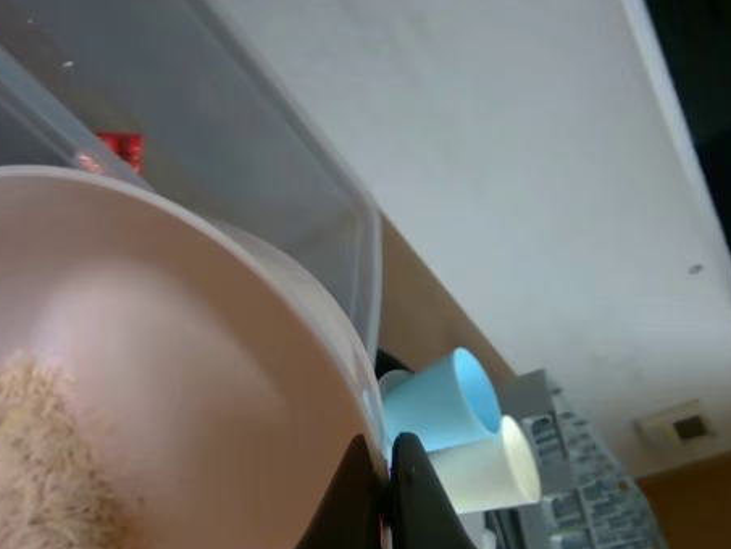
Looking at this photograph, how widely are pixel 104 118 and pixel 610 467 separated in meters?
0.833

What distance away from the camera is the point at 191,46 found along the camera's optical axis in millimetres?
336

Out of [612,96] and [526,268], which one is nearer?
[612,96]

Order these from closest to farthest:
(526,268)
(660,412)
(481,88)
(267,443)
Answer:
(267,443), (481,88), (526,268), (660,412)

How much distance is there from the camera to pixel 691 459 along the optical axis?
1.079 meters

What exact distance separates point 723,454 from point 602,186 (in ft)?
2.517

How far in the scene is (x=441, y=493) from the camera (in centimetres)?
7.0

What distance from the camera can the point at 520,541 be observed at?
53.7 centimetres

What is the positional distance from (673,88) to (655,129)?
0.050 metres

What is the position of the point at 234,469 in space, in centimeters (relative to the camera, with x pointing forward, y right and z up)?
(13.4, -3.3, -4.9)

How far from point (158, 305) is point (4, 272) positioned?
0.033 meters

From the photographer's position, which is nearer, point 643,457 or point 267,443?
point 267,443

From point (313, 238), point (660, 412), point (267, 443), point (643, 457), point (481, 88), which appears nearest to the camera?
point (267, 443)

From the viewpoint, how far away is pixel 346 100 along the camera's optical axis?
613 mm

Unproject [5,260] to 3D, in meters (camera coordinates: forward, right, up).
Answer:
(0.116, -0.078, 0.003)

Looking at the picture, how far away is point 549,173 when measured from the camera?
26.22 inches

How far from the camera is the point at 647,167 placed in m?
0.655

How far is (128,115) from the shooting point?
36.3 centimetres

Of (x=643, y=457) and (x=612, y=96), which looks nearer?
(x=612, y=96)

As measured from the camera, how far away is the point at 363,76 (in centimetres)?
59.5

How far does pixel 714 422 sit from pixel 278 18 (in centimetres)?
106.2

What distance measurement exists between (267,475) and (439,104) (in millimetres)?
555

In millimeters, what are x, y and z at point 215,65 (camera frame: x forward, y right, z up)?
(342, -97, 135)
